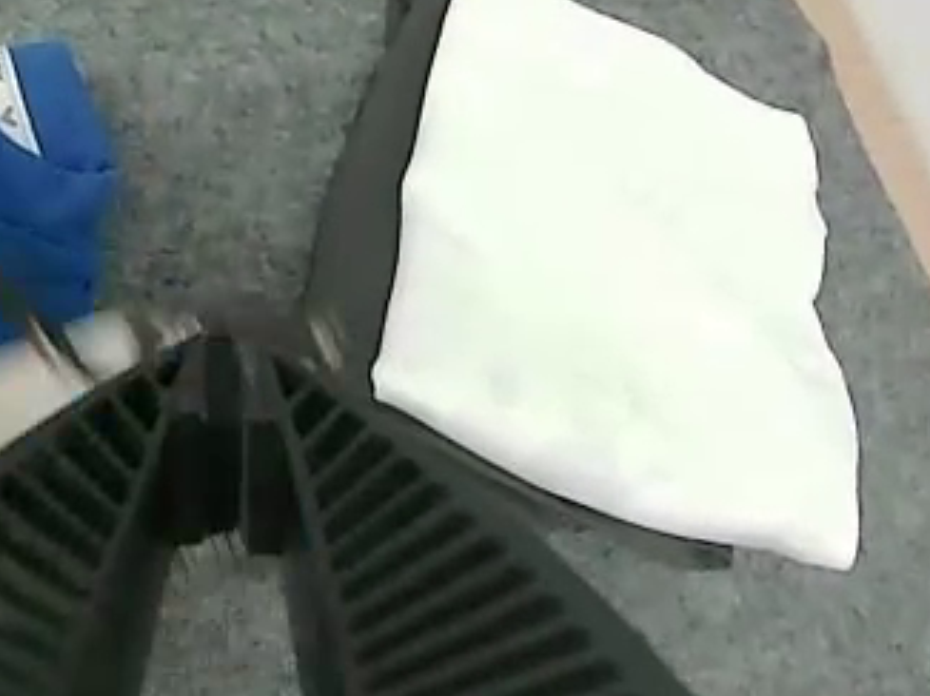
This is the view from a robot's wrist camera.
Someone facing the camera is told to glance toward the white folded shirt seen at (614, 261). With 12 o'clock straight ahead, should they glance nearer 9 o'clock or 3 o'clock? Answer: 9 o'clock
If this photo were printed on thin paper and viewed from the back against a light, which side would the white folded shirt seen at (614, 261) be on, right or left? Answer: left
